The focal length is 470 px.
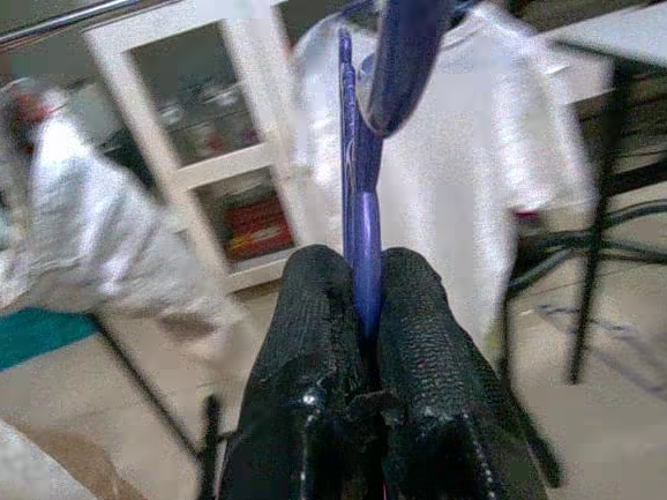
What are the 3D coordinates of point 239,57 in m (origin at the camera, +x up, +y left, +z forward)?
(0.442, 0.217, 1.055)

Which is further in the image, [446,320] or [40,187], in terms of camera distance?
[40,187]

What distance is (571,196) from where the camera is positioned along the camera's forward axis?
24.39 inches

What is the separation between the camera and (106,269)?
21.50 inches

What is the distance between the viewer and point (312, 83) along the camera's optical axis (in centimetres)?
66.9

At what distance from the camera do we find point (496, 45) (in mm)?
555

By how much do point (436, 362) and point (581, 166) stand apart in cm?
62.4

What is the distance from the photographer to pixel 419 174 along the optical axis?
0.69 m

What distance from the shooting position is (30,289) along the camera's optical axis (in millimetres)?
525

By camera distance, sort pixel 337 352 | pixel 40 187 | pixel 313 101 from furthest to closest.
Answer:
pixel 313 101
pixel 40 187
pixel 337 352

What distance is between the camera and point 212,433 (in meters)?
1.05

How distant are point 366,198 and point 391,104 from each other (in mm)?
26

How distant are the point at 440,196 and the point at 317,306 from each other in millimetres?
651

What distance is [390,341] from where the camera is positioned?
0.227 feet

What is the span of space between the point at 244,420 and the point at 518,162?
62.2 centimetres

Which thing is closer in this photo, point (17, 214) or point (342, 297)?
point (342, 297)

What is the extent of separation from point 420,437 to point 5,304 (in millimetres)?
616

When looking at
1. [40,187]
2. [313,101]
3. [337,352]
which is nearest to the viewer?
[337,352]

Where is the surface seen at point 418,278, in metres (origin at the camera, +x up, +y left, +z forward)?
(-0.005, -0.015, 0.083)

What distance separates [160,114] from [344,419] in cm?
121.2

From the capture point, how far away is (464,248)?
0.73m

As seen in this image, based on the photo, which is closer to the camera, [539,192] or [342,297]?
[342,297]

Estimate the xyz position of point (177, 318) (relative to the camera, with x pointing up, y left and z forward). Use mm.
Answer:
(-92, 213, 632)
